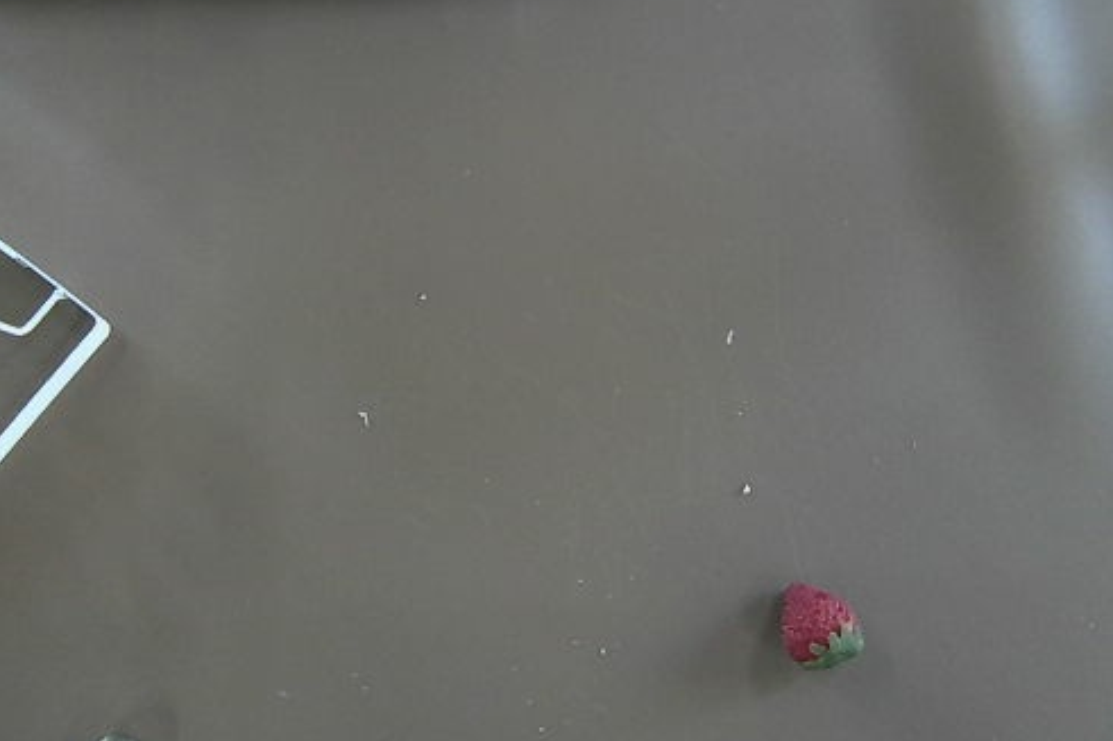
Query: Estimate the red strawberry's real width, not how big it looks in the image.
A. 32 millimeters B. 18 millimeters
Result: A
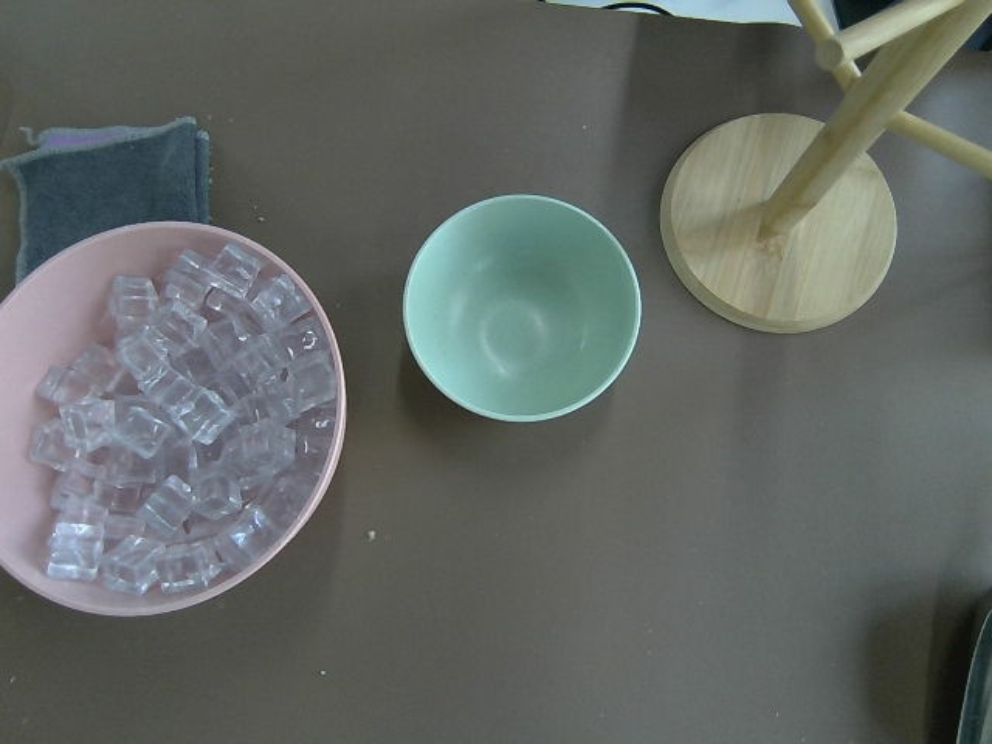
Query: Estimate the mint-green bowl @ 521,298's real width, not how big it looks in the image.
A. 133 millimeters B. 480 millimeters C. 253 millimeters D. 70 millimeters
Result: A
